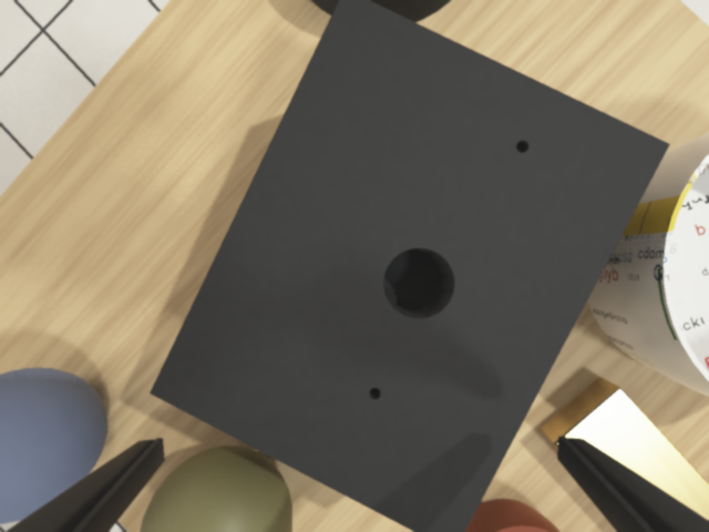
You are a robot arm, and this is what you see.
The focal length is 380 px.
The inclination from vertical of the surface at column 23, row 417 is 37°.
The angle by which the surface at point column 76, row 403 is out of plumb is 1°.
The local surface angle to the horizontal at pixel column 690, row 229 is 0°.
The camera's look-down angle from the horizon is 87°.
